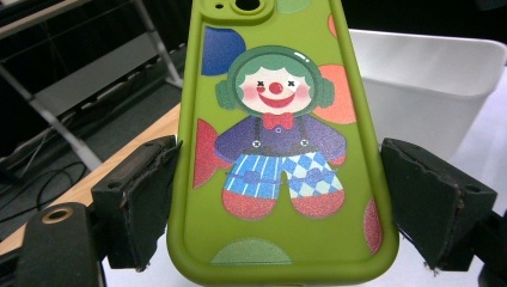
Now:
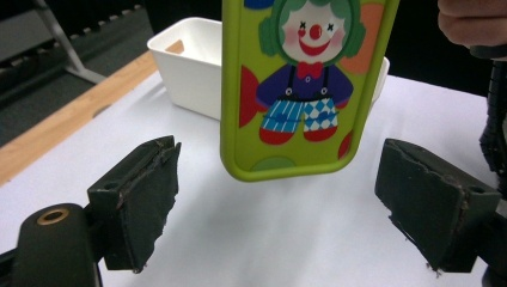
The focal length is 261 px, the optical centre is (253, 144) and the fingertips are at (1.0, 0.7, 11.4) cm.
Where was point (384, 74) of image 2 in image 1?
[499, 65]
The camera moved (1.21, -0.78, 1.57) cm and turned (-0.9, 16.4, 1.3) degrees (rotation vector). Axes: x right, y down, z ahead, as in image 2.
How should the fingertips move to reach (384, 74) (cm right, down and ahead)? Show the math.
Same point in image 1: (499, 65)
Lens distortion: small
Without the rotation = (499, 65) rotated by (0.9, -16.4, -1.3) degrees = (385, 72)
Shift in y = 72 − 74 = -2 px, too small to triangulate
Estimated depth ≈ 26.3 cm
Right of the camera = (x − centre x) × depth ÷ focal length = (384 − 253) × 26.3 ÷ 261 = 13.2 cm
Down from the camera = (y − centre y) × depth ÷ focal length = (74 − 144) × 26.3 ÷ 261 = -7.1 cm
From the fingertips = (right, down, depth) − fingertips = (13.2, -7.1, 26.3) − (1.0, 0.7, 11.4) = (12.2, -7.8, 14.9) cm
If I closed now, would that point be between the fingertips? no
